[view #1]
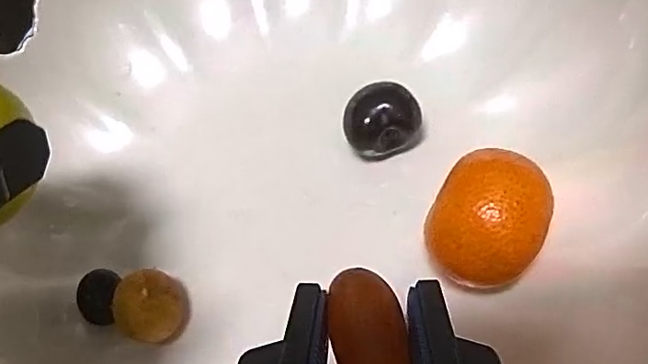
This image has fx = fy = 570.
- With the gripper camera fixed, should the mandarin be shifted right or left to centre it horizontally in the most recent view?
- left
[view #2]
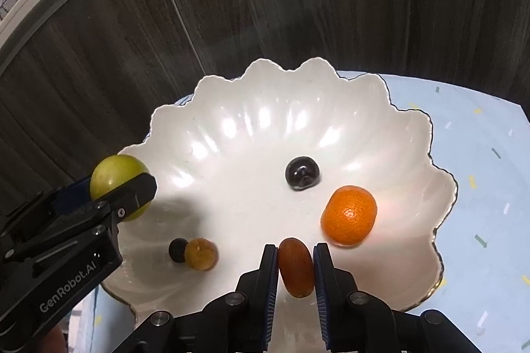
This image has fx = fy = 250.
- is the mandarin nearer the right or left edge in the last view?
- right
